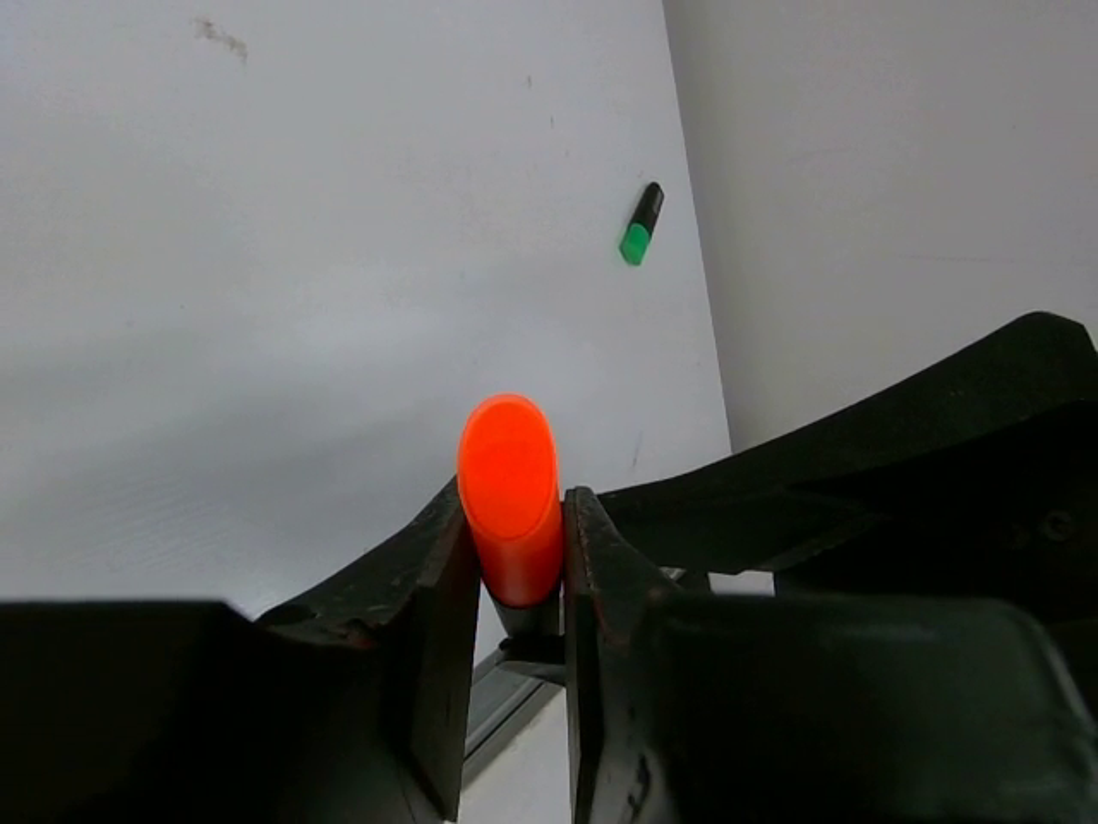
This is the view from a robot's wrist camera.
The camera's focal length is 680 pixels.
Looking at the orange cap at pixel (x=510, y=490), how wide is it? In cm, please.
1.6 cm
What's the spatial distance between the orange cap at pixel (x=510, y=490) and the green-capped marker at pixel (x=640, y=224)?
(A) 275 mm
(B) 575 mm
B
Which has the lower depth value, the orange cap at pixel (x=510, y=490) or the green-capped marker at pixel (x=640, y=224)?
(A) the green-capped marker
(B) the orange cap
B
